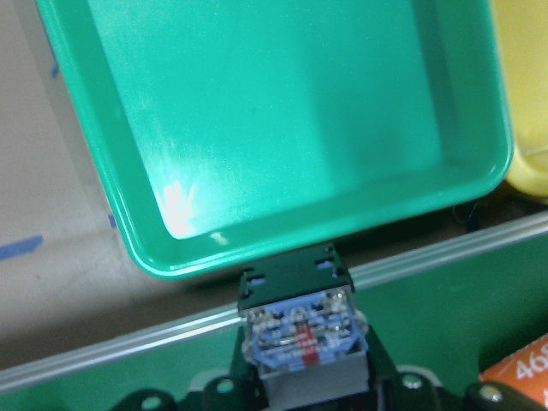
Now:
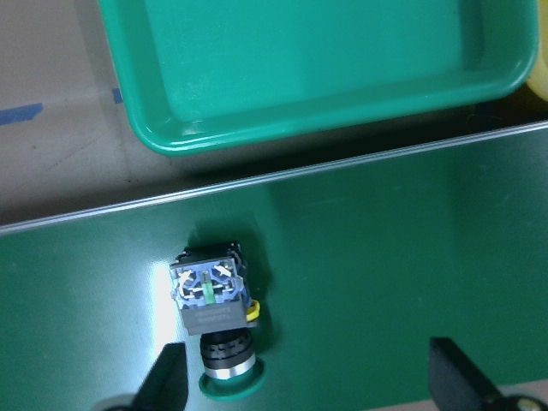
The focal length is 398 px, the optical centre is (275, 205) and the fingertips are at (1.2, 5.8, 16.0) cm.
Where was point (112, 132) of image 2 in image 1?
[112, 255]
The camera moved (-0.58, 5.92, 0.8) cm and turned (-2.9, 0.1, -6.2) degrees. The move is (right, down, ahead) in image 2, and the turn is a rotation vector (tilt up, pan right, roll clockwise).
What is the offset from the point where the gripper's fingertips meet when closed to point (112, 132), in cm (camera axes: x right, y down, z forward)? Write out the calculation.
Match in image 1: (112, 255)
Lens distortion: small
With the camera's turn undone = (112, 255) rotated by (2.9, -0.1, 6.2) degrees = (108, 217)
Shift in y = 217 - 132 = 85 px
Pixels from centre = 217 - 205 = 12 px
Depth = (focal length * move down - pixels from centre * move ahead) / shift = (398 * 5.92 - 12 * 0.8) / 85 = (2356.16 - 9.6) / 85 = 2346.56 / 85 = 27.6 cm
Right of the camera = (x - centre x) * depth / focal length = (112 - 275) * 27.6 / 398 = -11.3 cm
Down from the camera = (y - centre y) * depth / focal length = (132 - 205) * 27.6 / 398 = -5.1 cm
From the fingertips = (right, down, depth) - fingertips = (-11.3, -5.1, 27.6) - (1.2, 5.8, 16.0) = (-12.5, -10.9, 11.6) cm
Would closing now pinch that exact spot? no
